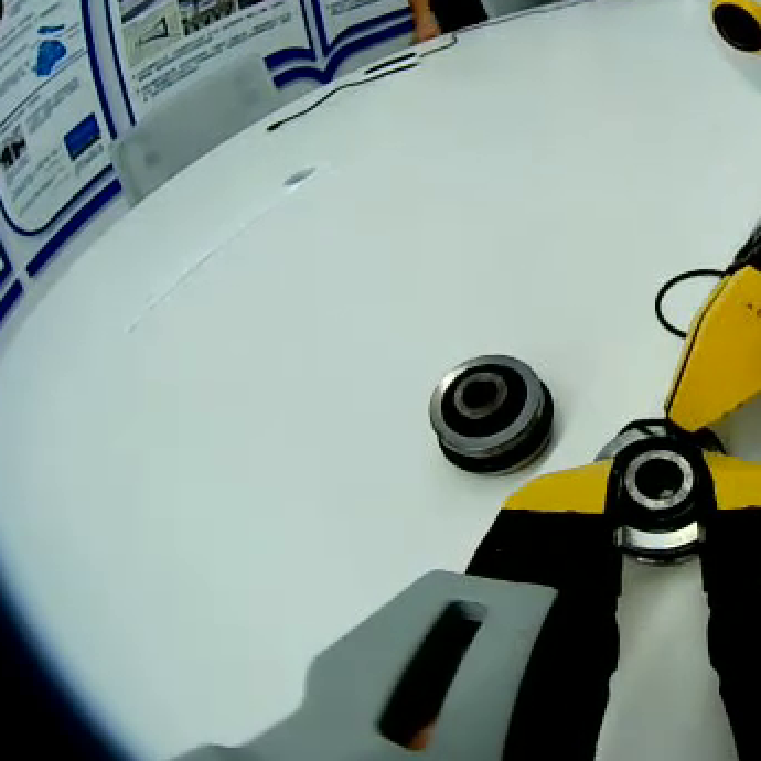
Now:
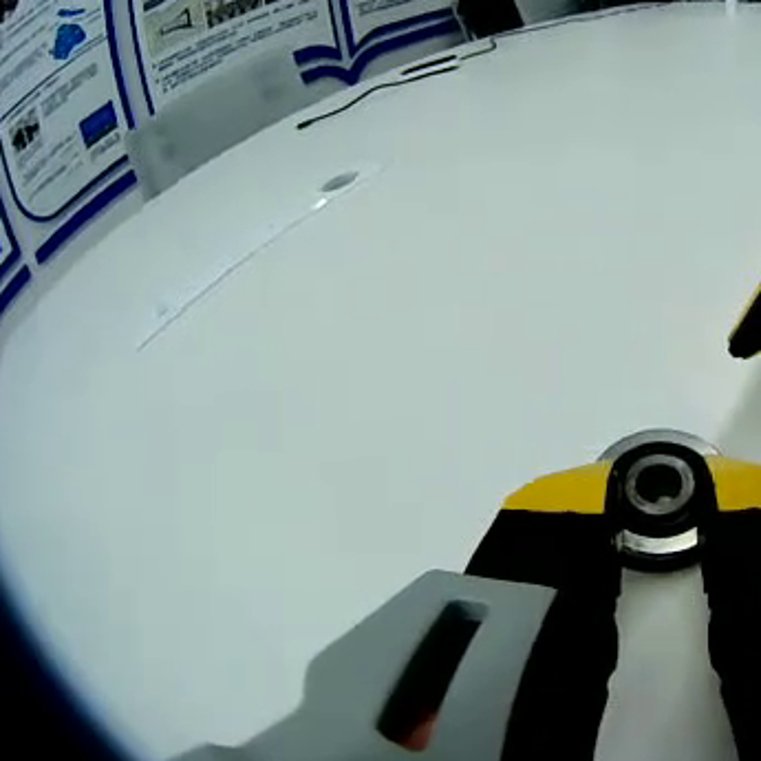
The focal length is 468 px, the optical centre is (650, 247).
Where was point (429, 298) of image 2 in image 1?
[365, 273]
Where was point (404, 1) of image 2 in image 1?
out of view
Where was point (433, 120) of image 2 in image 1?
[389, 118]
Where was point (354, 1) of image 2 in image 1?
[325, 2]
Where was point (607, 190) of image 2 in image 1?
[524, 174]
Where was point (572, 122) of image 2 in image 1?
[508, 114]
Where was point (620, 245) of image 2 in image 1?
[524, 221]
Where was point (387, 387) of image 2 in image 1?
[326, 344]
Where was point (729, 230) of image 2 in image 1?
[620, 204]
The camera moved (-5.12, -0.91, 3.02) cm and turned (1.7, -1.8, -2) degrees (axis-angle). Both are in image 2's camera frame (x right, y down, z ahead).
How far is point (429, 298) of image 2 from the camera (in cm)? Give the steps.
Match in image 1: (365, 273)
Lens distortion: too large to triangulate
Estimated depth ~ 21.9 cm
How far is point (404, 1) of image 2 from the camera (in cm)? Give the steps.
Match in image 1: out of view, so can't triangulate
Estimated depth ~ 188.1 cm
